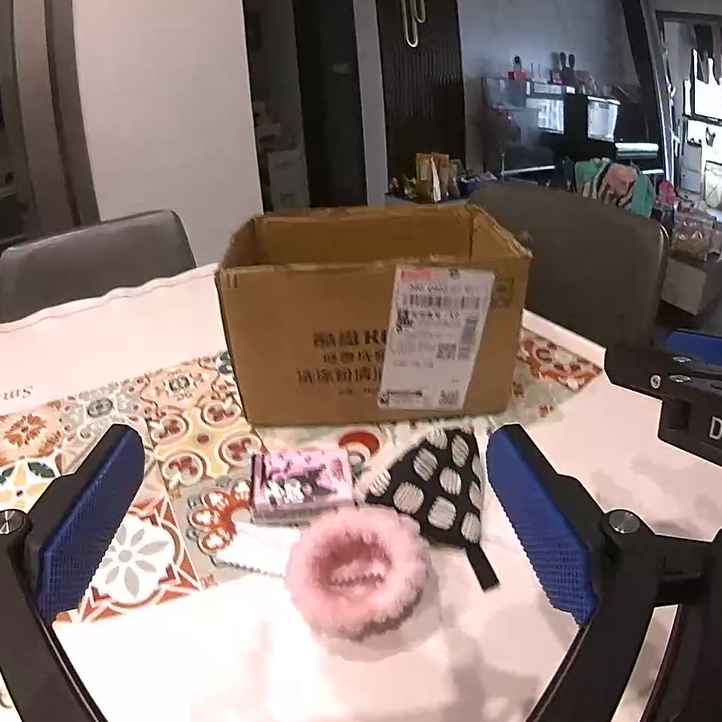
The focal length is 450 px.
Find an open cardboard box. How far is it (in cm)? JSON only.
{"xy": [372, 319], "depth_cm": 32.9}
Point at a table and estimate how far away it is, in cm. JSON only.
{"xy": [651, 452], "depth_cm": 29.1}
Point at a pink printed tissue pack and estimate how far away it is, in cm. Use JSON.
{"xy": [302, 481], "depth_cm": 29.0}
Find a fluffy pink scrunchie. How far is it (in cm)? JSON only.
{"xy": [358, 576], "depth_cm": 22.4}
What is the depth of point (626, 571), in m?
0.054
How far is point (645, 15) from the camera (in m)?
2.893
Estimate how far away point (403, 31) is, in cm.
239.4
